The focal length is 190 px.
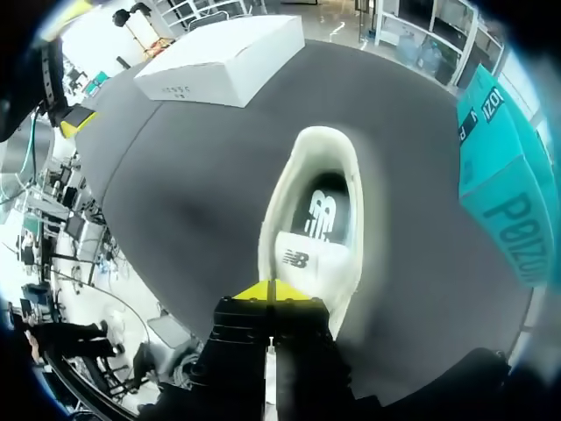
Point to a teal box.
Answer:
(500, 175)

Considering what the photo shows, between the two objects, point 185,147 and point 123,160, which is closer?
point 185,147

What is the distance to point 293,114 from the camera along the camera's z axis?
26.8 cm

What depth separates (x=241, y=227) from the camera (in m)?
0.23

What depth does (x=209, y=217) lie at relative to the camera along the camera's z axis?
0.812 feet

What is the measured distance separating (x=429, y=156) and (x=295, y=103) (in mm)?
242

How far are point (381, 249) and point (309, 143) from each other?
15.7 cm

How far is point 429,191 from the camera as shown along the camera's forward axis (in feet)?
0.65

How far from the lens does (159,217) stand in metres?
0.27

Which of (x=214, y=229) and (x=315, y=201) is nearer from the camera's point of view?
(x=315, y=201)

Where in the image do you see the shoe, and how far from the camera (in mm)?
(311, 220), 182 mm

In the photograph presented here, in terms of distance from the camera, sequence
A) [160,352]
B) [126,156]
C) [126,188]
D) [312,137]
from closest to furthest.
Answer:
[312,137] → [126,188] → [126,156] → [160,352]

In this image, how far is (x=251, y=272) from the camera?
0.22 m

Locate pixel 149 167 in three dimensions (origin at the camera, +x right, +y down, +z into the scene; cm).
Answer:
(-25.4, -9.2, 30.6)

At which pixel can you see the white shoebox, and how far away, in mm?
(223, 61), 199 mm

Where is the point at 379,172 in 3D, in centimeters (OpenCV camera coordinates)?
(14.3, -5.5, 21.9)

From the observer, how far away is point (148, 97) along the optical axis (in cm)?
40.8

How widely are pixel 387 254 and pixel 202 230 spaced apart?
0.806 feet

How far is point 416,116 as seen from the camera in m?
0.23

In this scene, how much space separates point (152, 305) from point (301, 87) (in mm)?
1516
